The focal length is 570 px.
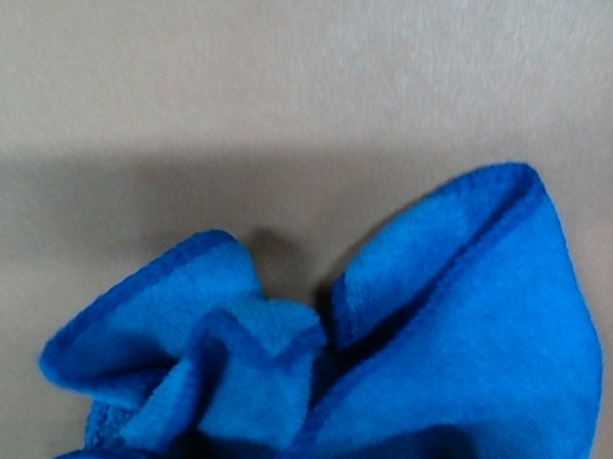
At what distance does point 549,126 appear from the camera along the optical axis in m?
0.148

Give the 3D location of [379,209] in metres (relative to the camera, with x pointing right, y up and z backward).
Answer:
(0.020, 0.005, -0.155)

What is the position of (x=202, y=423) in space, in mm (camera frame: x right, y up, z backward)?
(-24, -45, -131)

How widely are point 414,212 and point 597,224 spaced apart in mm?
52

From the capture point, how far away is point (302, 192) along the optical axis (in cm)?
15.6

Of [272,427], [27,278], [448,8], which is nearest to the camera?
[272,427]

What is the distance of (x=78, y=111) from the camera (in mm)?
156

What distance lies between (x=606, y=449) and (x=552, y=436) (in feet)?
0.155

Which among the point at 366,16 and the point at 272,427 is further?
the point at 366,16

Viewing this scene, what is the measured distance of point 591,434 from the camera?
141 mm

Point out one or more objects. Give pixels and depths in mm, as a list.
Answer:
- cloth (370, 335): 143 mm

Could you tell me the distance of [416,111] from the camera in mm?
150

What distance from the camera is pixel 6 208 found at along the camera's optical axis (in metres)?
0.163

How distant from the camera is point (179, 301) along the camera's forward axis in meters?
0.139

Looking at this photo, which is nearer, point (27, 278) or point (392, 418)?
point (392, 418)

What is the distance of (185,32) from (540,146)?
98 millimetres

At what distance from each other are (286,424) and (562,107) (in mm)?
107

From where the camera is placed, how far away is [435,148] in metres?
0.151
